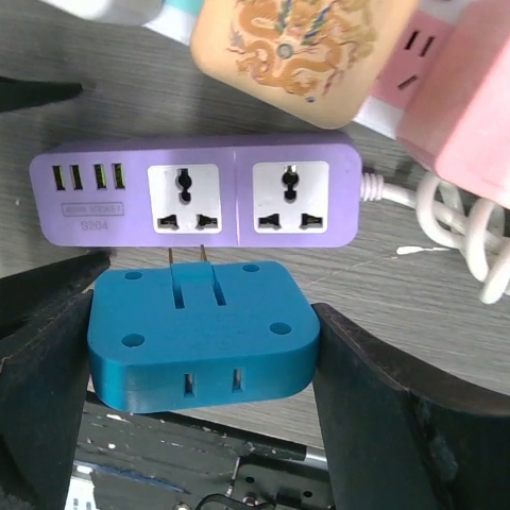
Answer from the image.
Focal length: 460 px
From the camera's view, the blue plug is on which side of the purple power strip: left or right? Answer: right
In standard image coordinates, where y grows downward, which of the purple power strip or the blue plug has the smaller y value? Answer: the purple power strip
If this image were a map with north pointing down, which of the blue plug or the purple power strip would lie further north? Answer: the blue plug
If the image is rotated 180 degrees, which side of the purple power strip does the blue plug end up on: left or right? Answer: left
